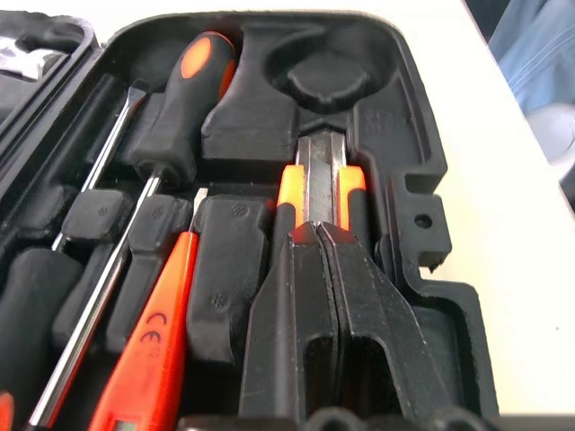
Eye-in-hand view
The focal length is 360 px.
In the depth comparison of the orange-and-black utility knife @ <321, 175> and the point at <396, 209>, the closer one is the point at <396, 209>.
The z-distance from the camera to the point at <248, 347> is fifty-seven millimetres.
As far as I can tell, the point at <487, 186> is one hundred forty-six millimetres from the camera.
